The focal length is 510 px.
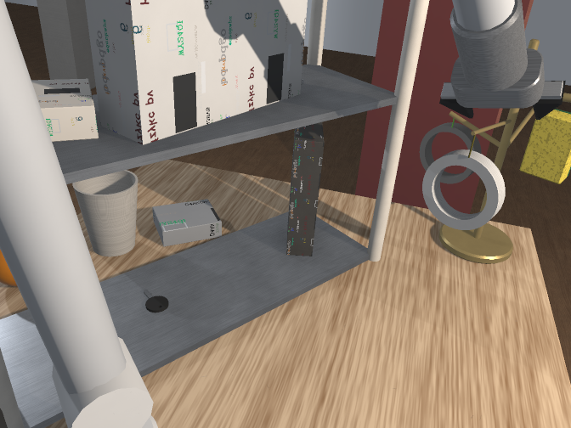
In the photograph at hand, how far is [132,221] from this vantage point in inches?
28.48

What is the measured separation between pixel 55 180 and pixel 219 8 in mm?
242

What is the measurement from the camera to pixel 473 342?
620 millimetres

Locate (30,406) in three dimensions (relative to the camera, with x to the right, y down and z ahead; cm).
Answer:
(-24.3, 18.4, 50.4)

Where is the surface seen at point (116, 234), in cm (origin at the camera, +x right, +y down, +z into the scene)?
(-22.9, 2.8, 71.1)

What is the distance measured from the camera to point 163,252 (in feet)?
2.448

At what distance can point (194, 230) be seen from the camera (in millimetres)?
764

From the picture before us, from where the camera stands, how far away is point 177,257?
72.2cm

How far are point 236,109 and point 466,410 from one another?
1.306ft

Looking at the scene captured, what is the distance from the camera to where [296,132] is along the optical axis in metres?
0.673

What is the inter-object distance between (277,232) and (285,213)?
5.9 cm

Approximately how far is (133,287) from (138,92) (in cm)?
31.0

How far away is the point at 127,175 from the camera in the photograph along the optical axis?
732 millimetres

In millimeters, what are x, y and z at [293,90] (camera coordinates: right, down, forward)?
(10, -144, 596)

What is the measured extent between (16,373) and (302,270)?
354mm

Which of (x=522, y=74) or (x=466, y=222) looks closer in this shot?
(x=522, y=74)

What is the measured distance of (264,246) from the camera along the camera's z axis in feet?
2.486

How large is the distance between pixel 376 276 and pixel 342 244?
7.8 centimetres

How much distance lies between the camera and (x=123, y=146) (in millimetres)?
450
